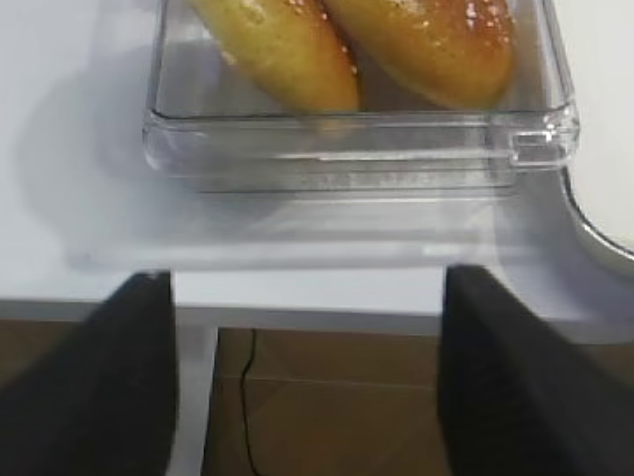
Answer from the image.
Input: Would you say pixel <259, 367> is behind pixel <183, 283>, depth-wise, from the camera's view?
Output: yes
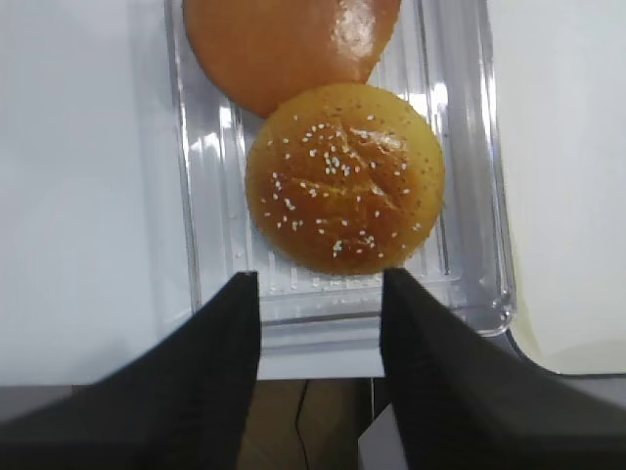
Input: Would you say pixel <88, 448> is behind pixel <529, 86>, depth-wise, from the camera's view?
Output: no
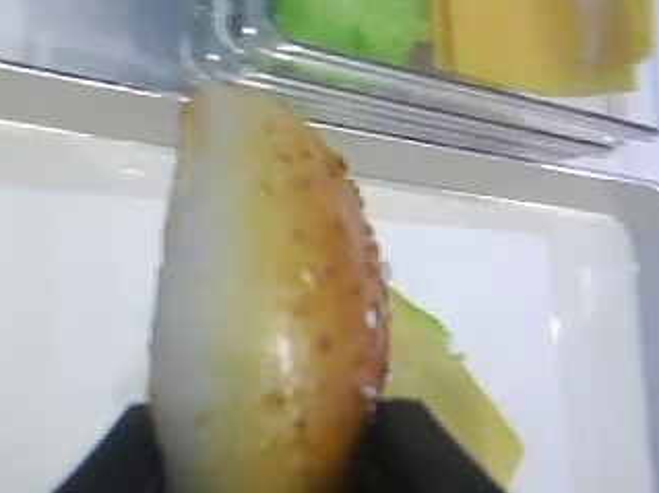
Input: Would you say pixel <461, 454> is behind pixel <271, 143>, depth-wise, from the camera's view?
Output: no
